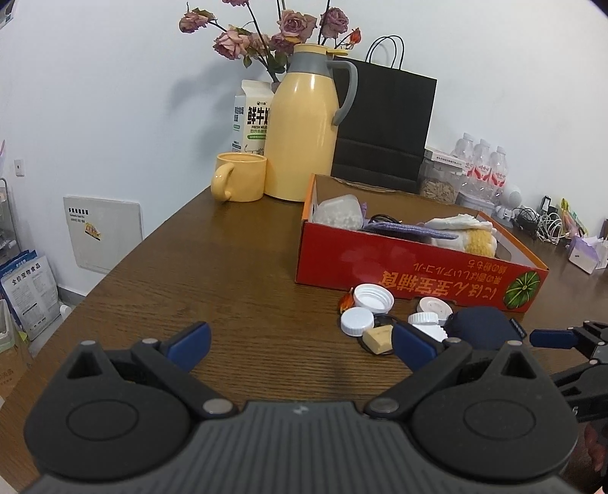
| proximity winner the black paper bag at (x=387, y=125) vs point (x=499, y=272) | Point (x=499, y=272). |
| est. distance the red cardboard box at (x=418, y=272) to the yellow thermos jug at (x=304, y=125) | 0.337 meters. |
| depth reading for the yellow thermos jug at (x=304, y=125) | 0.473 meters. |
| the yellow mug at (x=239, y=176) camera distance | 0.476 meters. |
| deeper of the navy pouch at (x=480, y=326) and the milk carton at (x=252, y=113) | The milk carton. |
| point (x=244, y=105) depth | 0.526 meters. |
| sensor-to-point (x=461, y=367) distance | 0.076 meters. |
